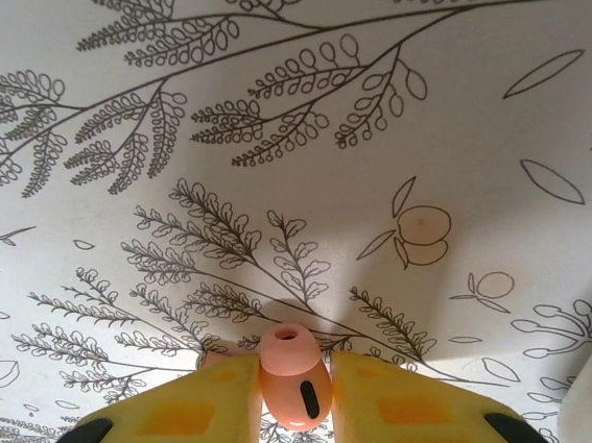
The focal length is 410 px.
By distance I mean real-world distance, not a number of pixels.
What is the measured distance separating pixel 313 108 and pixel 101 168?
41mm

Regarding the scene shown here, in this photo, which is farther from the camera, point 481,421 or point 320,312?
point 320,312

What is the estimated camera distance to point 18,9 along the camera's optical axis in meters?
0.061

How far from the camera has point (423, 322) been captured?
0.087 m

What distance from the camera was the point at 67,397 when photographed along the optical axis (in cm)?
11.7

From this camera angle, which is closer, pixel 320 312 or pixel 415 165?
pixel 415 165

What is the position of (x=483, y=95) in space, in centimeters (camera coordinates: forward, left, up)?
(6.1, -2.8, 1.9)

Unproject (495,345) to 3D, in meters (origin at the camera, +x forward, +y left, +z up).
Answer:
(0.088, -0.043, -0.027)

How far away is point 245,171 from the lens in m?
0.072

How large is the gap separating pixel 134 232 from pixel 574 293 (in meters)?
0.087

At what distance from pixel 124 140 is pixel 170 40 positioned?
0.020 meters

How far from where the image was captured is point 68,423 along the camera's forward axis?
0.125 metres

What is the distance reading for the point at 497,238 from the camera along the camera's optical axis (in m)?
0.074

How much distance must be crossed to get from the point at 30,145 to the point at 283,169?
0.047 meters

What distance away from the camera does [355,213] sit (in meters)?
0.074

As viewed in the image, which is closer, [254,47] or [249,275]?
[254,47]

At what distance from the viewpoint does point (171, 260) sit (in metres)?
0.085

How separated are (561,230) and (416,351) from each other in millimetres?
40

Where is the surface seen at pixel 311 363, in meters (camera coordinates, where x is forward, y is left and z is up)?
(0.085, -0.003, -0.029)

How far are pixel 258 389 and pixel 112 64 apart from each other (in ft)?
0.217

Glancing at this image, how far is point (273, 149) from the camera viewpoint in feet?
0.227
